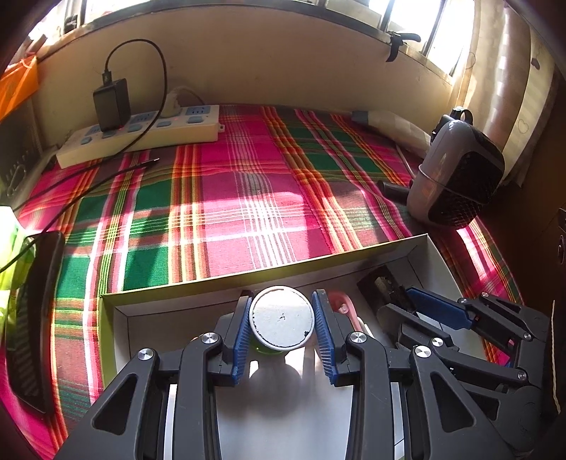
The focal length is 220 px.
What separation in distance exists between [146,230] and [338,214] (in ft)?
0.56

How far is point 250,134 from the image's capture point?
26.7 centimetres

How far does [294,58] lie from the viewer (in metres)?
0.28

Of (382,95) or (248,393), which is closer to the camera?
(248,393)

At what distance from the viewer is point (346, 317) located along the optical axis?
94mm

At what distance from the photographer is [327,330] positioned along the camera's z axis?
0.09 meters

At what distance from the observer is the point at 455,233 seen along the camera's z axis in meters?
0.23

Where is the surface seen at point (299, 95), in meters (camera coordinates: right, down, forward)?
(0.031, -0.272, 0.342)

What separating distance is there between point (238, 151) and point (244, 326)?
208 mm

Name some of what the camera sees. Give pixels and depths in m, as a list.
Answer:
- white box (417, 247): 0.169 m
- plaid cloth (219, 197): 0.186 m
- round white lid (282, 315): 0.104 m

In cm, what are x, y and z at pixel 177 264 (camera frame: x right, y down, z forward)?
(-7.5, 1.7, 14.2)

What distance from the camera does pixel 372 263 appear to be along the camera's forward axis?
16.1cm

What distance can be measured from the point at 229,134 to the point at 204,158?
6.5 cm

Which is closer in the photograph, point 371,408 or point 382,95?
point 371,408

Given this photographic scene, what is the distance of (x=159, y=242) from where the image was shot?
0.488ft

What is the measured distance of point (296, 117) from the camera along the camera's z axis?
13.20 inches

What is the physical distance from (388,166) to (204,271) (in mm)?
294
